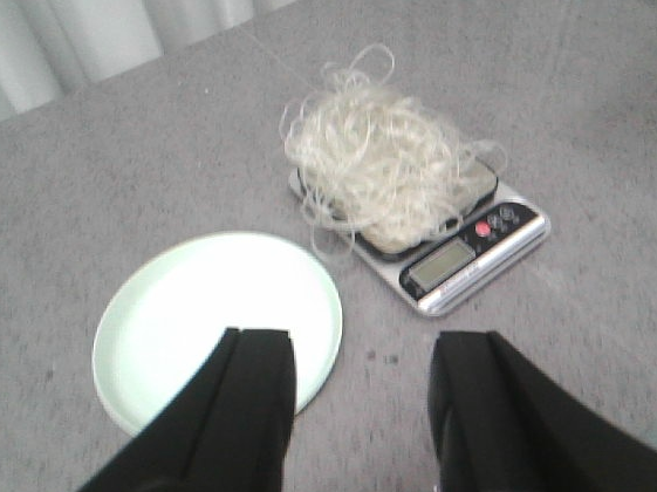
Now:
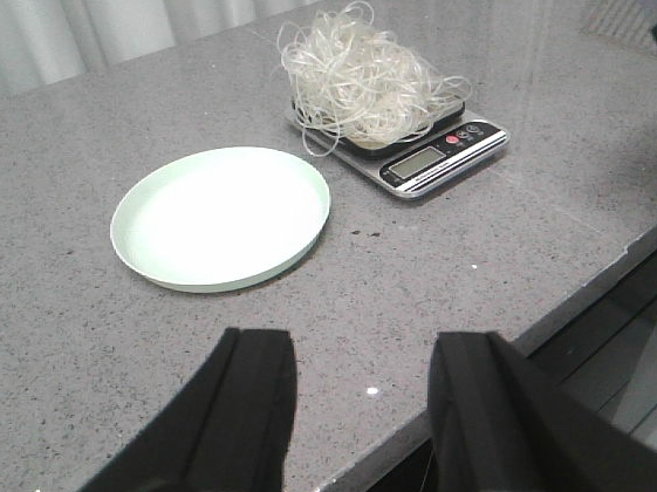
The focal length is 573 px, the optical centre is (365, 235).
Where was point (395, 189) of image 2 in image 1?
[417, 304]
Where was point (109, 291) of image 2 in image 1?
[94, 436]
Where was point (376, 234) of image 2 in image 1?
[394, 360]
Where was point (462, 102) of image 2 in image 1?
[495, 177]
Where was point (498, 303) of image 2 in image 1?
hidden
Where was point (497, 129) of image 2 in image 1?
[535, 214]
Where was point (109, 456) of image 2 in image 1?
out of view
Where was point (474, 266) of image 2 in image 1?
hidden
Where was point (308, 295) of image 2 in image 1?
[317, 455]
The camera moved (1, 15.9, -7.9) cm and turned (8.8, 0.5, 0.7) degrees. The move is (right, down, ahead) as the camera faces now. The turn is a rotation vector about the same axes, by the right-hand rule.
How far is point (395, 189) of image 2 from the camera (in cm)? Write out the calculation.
Same point in image 1: (417, 304)
Lens distortion: small
Corrected for the turn = (417, 304) rotated by (-8.8, -0.5, -0.7) degrees = (415, 395)
Shift in y = 395 - 189 = 206 px
Pixels from centre = 395 - 235 = 160 px
Depth = (focal length * move down - pixels from centre * move ahead) / shift = (573 * 15.9 - 160 * (-7.9)) / 206 = (9110.7 - (-1264)) / 206 = 10374.7 / 206 = 50.4 cm
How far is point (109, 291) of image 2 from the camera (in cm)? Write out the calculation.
Same point in image 1: (94, 436)
Lens distortion: small
Corrected for the turn = (94, 436) rotated by (-8.8, -0.5, -0.7) degrees = (72, 546)
Shift in y = 546 - 291 = 255 px
Pixels from centre = 546 - 235 = 311 px
Depth = (focal length * move down - pixels from centre * move ahead) / shift = (573 * 15.9 - 311 * (-7.9)) / 255 = (9110.7 - (-2456.9)) / 255 = 11567.6 / 255 = 45.4 cm
